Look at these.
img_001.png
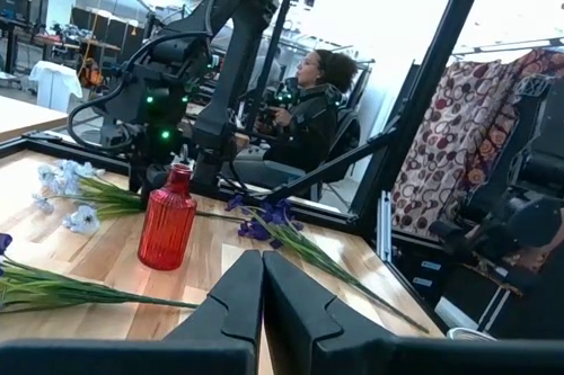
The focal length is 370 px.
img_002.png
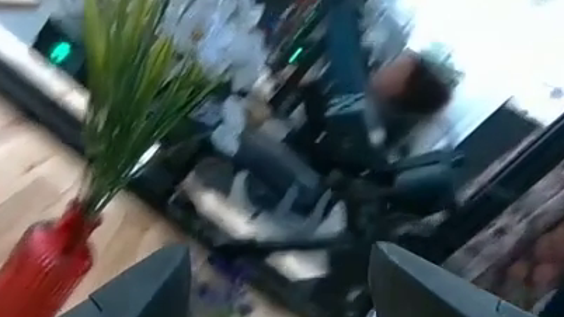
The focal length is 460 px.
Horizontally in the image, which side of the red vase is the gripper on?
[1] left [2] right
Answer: 2
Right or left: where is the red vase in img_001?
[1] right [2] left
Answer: 2
